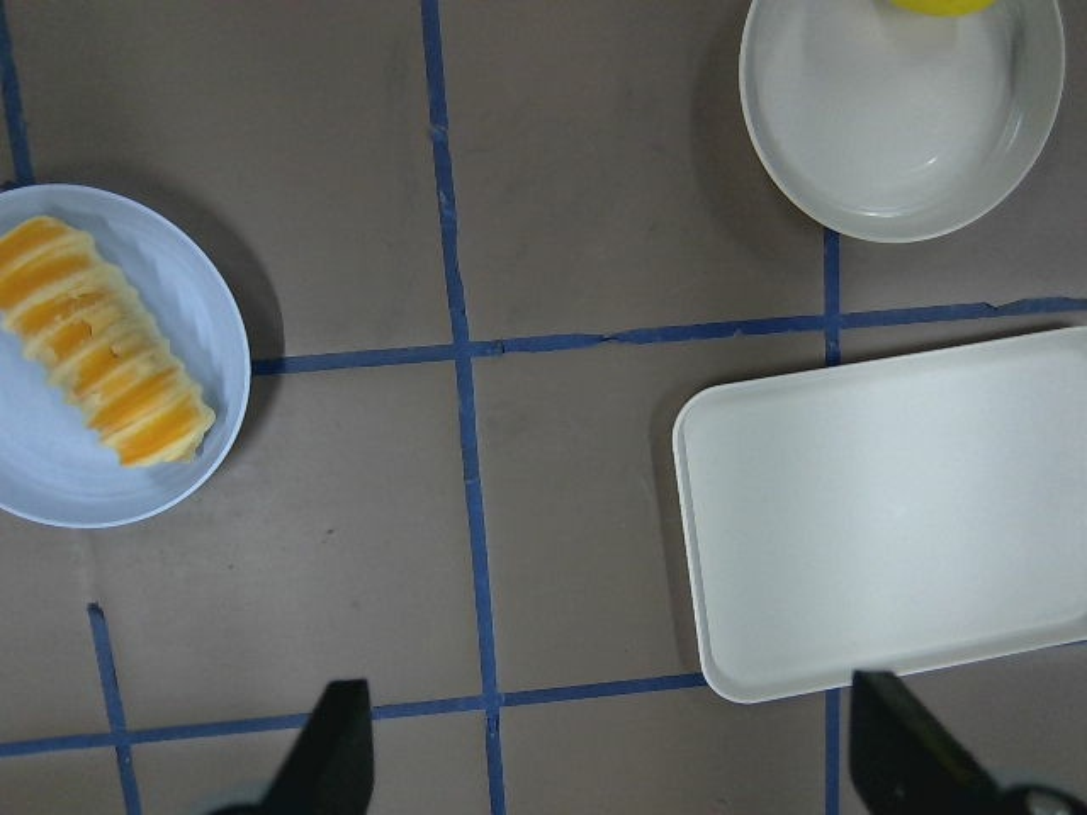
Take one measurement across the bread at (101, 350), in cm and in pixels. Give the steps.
Physical size ~ 15.6 cm
Endpoints: (12, 231), (184, 461)
Size in the image = sqrt((184 - 12)**2 + (461 - 231)**2) = 287 px
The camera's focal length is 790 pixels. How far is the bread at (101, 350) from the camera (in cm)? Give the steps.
Depth = focal length * physical size / size in the image = 790 * 15.6 / 287 = 42.9 cm
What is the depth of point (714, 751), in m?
0.555
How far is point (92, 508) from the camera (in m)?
0.479
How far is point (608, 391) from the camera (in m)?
0.506
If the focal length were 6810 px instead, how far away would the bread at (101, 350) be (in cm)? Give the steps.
Depth = focal length * physical size / size in the image = 6810 * 15.6 / 287 = 370.2 cm
